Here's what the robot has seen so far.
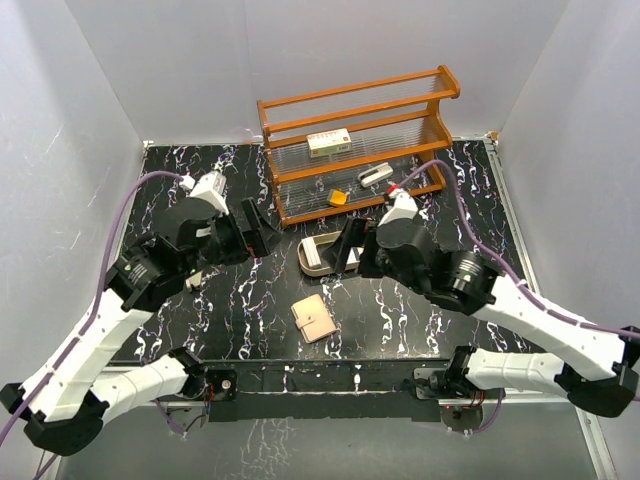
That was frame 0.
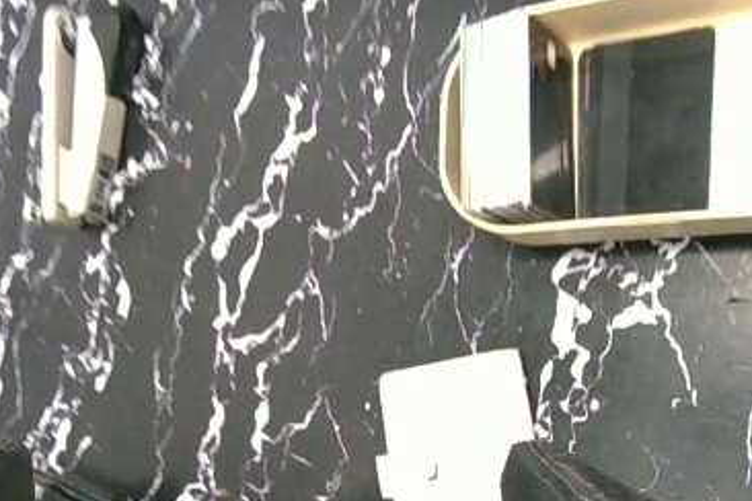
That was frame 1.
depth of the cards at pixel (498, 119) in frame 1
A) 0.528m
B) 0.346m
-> B
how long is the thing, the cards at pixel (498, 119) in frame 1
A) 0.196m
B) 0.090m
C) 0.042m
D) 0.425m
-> B
